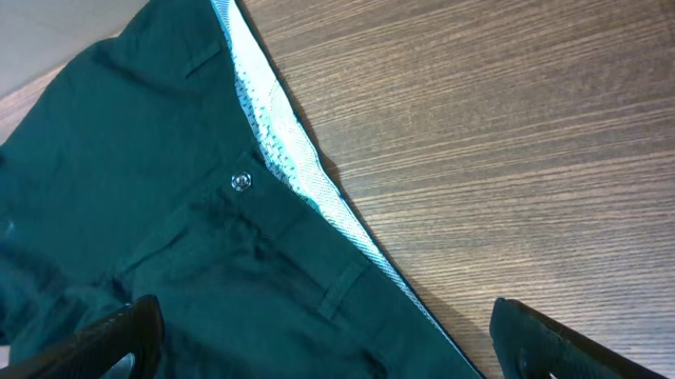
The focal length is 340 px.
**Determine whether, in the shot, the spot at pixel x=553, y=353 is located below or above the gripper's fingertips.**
below

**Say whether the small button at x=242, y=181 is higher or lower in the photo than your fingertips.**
higher

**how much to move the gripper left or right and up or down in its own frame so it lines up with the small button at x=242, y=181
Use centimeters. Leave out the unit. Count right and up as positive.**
[-7.7, -4.0]

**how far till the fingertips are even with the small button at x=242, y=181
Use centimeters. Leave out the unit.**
18.5

